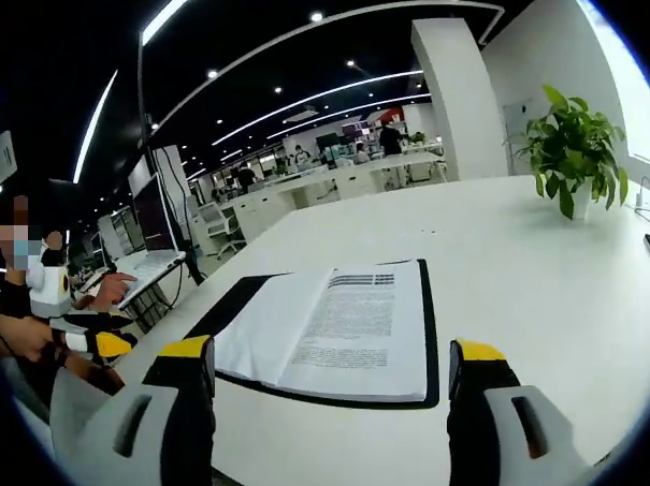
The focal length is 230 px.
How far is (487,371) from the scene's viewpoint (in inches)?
3.45

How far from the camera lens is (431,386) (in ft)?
0.638

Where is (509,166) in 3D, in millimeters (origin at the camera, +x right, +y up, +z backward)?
(2719, 1140, -2382)

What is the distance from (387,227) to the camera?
666 millimetres

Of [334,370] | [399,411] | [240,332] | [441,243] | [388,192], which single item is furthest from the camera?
[388,192]

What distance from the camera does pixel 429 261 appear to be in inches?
17.02

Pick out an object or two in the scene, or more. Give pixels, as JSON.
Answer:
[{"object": "green potted plant", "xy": [571, 148]}]

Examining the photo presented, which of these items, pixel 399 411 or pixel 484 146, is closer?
pixel 399 411

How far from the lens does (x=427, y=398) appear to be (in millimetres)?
183

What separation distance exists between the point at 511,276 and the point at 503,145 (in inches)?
110.13

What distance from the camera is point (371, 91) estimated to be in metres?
5.263

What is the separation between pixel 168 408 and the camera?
6.3cm

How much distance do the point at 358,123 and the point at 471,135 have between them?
125.54 inches

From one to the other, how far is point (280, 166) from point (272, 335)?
565.0 cm

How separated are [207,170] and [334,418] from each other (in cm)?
638.7

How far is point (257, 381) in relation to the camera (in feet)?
0.863

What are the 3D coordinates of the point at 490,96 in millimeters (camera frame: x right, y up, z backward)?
(1963, 1769, -1724)
